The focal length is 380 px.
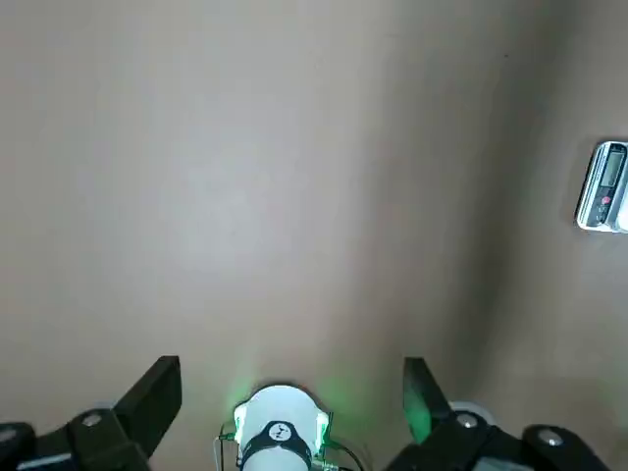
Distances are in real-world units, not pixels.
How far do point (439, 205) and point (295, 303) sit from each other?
309 mm

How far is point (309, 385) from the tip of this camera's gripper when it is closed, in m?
0.640

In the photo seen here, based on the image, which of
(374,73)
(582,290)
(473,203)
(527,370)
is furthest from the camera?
(527,370)

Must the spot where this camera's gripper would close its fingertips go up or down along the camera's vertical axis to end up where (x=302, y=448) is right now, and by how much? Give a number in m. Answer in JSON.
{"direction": "down", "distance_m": 0.308}

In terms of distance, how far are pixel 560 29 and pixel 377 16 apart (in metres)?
0.285

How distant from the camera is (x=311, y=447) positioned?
681 mm

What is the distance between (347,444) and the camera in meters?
0.792

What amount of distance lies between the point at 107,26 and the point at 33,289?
1.559 ft

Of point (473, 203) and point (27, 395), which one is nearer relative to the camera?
point (473, 203)

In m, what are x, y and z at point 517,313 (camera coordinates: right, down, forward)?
(0.381, 0.137, 0.713)

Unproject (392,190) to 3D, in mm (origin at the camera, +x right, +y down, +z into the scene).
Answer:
(131, -85, 648)

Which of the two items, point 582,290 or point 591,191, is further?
point 582,290

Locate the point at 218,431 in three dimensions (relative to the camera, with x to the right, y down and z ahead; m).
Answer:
(-0.201, 0.393, 0.780)

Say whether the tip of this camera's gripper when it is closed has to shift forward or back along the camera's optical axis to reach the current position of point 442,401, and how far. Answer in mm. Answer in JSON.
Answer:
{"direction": "back", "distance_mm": 47}

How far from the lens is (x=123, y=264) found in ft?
2.226

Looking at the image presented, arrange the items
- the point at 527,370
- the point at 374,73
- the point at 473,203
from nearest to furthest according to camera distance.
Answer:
the point at 374,73
the point at 473,203
the point at 527,370

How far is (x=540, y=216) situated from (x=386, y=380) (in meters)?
0.417

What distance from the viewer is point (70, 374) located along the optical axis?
29.12 inches

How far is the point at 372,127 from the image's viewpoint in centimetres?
61.8

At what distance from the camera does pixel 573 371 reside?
750mm

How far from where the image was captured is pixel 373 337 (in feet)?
2.371

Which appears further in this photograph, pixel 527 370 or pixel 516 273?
pixel 527 370

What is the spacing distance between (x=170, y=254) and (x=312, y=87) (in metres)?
0.375

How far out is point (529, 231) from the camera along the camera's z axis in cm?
67.0

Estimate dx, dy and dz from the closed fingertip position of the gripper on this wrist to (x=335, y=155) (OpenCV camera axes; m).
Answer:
(0.040, -0.192, 0.474)

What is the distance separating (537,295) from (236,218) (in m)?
0.568

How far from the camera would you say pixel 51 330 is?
71.3 centimetres
